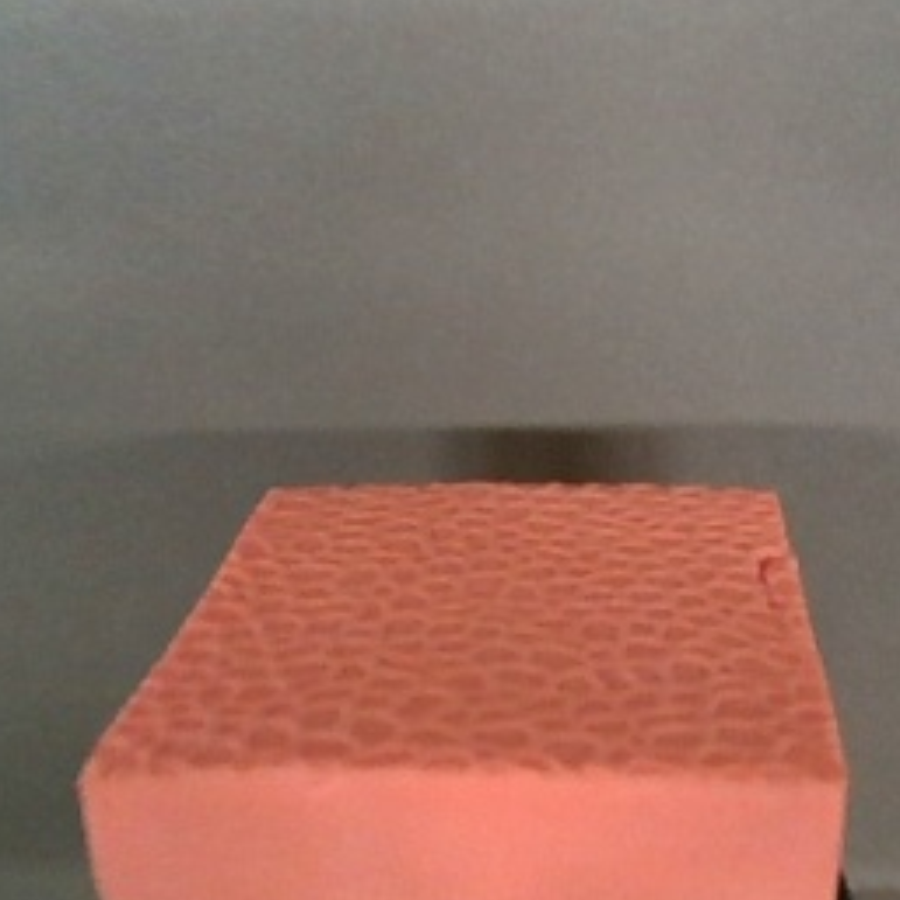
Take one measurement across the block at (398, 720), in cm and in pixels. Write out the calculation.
Actual span ≈ 6.1 cm
Endpoints: (118, 715), (839, 729)
Span in pixels = √((839 − 118)² + (729 − 715)²) = 721 px
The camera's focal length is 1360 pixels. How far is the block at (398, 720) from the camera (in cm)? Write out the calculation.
Distance from the camera = focal length × actual span ÷ span in pixels = 1360 × 6.1 ÷ 721 = 11.5 cm
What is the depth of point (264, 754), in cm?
10.8
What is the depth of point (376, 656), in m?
0.123
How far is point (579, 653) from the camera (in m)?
0.124
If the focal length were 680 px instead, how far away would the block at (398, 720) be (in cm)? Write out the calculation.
Distance from the camera = focal length × actual span ÷ span in pixels = 680 × 6.1 ÷ 721 = 5.8 cm
